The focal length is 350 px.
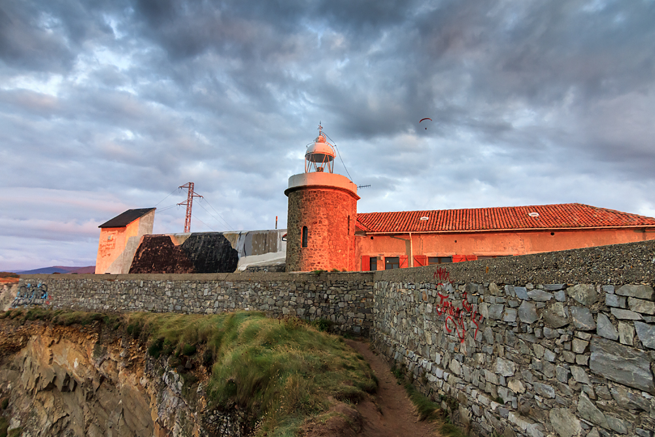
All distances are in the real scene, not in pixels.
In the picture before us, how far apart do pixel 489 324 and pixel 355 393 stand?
3369mm

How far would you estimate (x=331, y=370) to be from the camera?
8.32m

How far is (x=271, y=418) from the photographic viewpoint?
6.52 m

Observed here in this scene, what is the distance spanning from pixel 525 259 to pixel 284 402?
16.2 ft

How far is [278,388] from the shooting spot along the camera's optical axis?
7.22 metres

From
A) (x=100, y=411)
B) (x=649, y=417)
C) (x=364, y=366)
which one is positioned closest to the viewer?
(x=649, y=417)

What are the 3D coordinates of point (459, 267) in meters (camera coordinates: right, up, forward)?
(2.40, -0.89, 6.45)

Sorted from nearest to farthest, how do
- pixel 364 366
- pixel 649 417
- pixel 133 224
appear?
pixel 649 417 → pixel 364 366 → pixel 133 224

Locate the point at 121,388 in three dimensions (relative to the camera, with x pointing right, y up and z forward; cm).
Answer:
(-855, -707, 1494)

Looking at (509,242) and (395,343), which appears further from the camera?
(509,242)

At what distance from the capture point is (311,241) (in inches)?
664

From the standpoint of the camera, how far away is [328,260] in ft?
55.8

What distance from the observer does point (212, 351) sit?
1083cm

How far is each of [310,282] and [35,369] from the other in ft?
58.5

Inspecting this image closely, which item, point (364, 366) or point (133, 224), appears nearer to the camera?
point (364, 366)

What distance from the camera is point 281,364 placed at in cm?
797

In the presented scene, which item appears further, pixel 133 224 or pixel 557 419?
pixel 133 224

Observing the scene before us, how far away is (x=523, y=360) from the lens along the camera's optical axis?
471cm

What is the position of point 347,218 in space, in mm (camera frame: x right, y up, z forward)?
(1029, -28, 18179)

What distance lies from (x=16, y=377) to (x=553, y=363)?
28.6 meters

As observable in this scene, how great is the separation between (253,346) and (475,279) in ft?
19.1

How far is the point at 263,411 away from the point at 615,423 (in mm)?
5780

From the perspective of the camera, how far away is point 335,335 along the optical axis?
11804 mm
